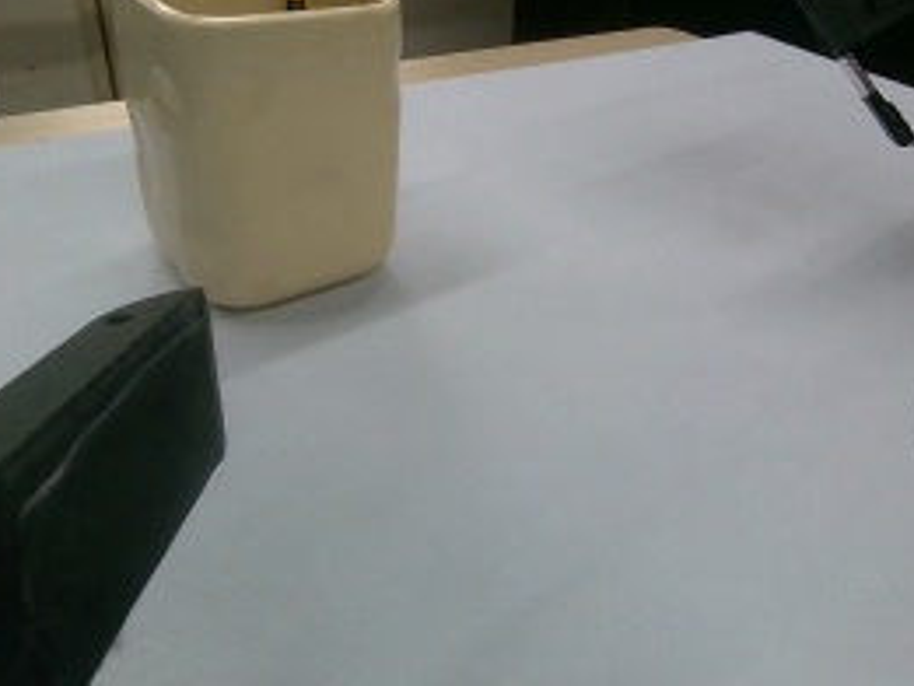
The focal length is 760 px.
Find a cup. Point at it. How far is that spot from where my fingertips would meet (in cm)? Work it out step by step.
Where the fingertips would meet: pixel (563, 316), depth ≈ 11.4 cm
Cup: pixel (260, 124), depth ≈ 24.3 cm
Forward = object depth - fingertip depth = 24.3 - 11.4 = 12.9 cm
Right of the fingertips ≈ -8.6 cm
Down from the fingertips ≈ -5.3 cm
Distance = √(forward² + right² + down²) = √(12.9² + (-8.6)² + (-5.3)²) = 16.4 cm
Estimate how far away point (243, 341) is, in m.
0.27
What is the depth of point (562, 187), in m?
0.40
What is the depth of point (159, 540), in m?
0.07
